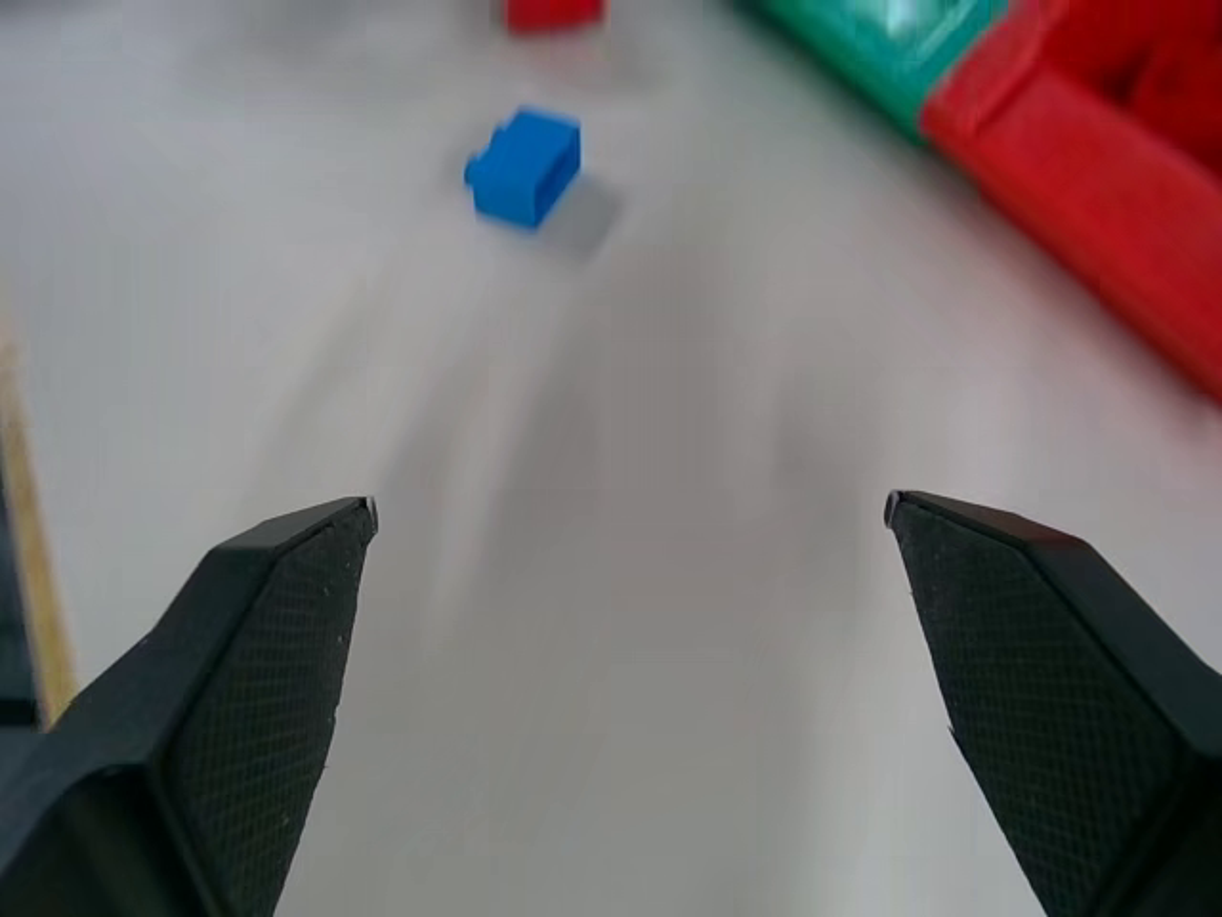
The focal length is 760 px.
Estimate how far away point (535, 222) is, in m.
0.206
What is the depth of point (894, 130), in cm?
23.0
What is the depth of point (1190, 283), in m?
0.164
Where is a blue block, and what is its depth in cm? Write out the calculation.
Location: (526, 167)
Edges: (486, 215), (563, 117)
Size in the image = √((563 - 486)² + (215 - 117)²) = 125 px
Actual size ≈ 3.4 cm
Depth = focal length × actual size / size in the image = 760 × 3.4 / 125 = 20.7 cm
